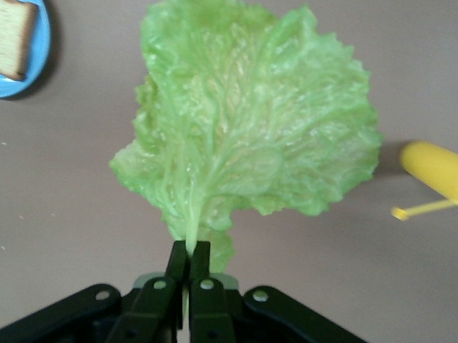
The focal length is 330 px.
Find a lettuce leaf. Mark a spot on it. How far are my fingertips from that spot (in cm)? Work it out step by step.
Where the fingertips would meet: pixel (193, 261), depth ≈ 16.4 cm
Lettuce leaf: pixel (256, 118), depth ≈ 13.9 cm
Forward = object depth - fingertip depth = 13.9 - 16.4 = -2.5 cm
Right of the fingertips ≈ 2.9 cm
Down from the fingertips ≈ -7.0 cm
Total distance = sqrt(forward^2 + right^2 + down^2) = sqrt((-2.5)^2 + 2.9^2 + (-7.0)^2) = 8.0 cm
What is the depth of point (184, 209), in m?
0.14
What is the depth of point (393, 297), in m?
0.49
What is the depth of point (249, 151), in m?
0.14
